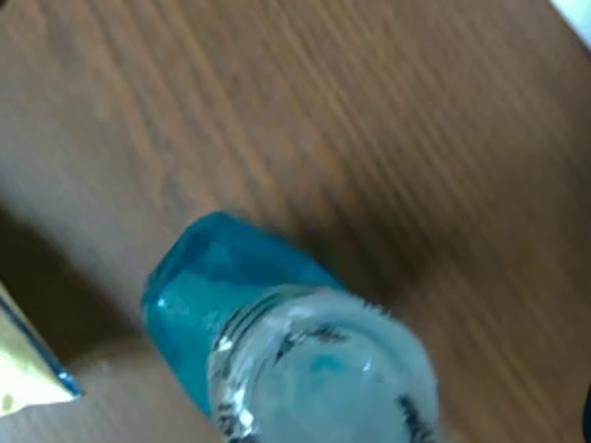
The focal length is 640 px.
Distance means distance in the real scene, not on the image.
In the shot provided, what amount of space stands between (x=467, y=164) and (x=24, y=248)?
0.191 metres

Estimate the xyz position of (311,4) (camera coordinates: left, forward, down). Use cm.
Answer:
(-0.6, 27.6, -9.5)

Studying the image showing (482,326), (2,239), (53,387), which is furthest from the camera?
(482,326)

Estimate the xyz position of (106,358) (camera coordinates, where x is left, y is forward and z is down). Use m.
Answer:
(0.077, 0.253, 0.055)

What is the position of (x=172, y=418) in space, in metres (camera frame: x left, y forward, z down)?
(0.050, 0.255, 0.079)

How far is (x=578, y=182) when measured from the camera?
0.290 metres

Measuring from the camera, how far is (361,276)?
0.272 meters

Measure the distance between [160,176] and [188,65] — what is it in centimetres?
4.9

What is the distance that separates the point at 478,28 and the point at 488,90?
0.029 metres

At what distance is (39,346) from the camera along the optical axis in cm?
21.5

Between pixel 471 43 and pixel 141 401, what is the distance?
0.209m

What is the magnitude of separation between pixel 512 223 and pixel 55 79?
0.205 meters

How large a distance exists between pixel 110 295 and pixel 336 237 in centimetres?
9.7

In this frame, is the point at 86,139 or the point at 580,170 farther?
the point at 580,170

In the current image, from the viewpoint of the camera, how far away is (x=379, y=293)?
10.71 inches

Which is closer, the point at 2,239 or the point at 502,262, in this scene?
the point at 2,239

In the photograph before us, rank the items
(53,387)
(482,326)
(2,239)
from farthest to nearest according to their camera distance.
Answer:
(482,326)
(2,239)
(53,387)

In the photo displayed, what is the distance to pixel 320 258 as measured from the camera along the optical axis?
269mm

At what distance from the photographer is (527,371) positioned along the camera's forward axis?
0.280 metres

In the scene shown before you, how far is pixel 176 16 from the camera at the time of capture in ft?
0.875

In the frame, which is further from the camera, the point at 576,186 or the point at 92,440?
the point at 576,186

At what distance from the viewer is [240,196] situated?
26.6 centimetres

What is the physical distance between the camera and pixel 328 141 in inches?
10.76
